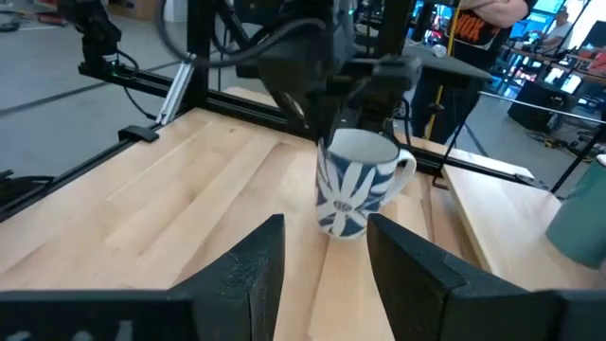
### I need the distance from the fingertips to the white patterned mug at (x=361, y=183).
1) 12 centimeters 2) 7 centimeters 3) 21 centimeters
3)

